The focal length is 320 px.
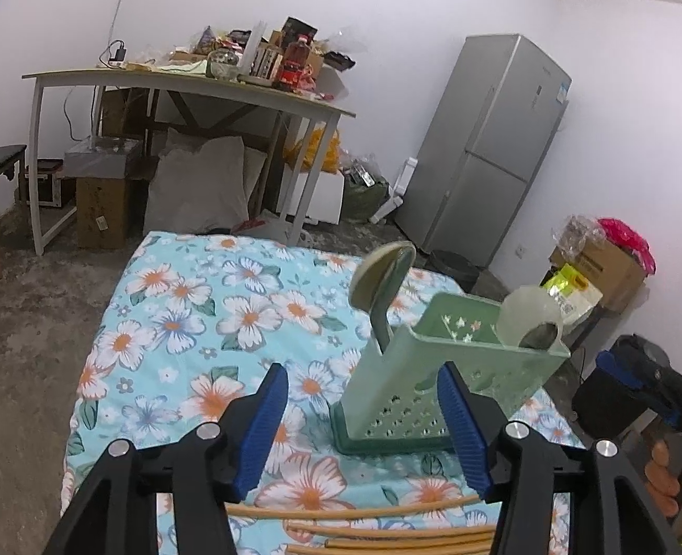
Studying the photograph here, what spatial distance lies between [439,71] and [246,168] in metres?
1.61

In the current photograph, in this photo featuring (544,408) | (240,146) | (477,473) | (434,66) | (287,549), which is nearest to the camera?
(477,473)

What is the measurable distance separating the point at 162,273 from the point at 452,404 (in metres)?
0.38

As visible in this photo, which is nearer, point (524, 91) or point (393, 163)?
point (524, 91)

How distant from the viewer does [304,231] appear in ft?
5.95

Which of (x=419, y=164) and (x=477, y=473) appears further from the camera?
(x=419, y=164)

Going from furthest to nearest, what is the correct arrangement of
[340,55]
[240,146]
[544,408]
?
1. [340,55]
2. [240,146]
3. [544,408]

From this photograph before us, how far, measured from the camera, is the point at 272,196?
1.76 meters

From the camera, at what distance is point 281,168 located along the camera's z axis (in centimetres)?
175.8

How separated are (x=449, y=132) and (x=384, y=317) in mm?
2085

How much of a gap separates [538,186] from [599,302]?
115.9 centimetres

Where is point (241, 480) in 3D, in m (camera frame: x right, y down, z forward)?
(-0.025, 0.048, 0.063)

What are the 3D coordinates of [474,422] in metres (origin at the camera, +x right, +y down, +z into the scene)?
(0.037, 0.041, 0.078)

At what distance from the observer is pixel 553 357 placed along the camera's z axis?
0.23 metres

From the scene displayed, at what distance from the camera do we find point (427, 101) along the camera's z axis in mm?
2075

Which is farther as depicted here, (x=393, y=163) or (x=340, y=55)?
(x=393, y=163)

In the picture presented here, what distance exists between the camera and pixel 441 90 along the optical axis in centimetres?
203.2

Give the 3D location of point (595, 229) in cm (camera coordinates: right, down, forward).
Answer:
(126.3, -26.0, 122.1)

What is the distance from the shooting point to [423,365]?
19.8 centimetres

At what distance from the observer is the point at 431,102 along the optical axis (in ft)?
6.84

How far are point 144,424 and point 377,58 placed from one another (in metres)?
2.36

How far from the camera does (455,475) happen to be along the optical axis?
0.25 m

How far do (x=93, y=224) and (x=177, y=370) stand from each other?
3.934 feet
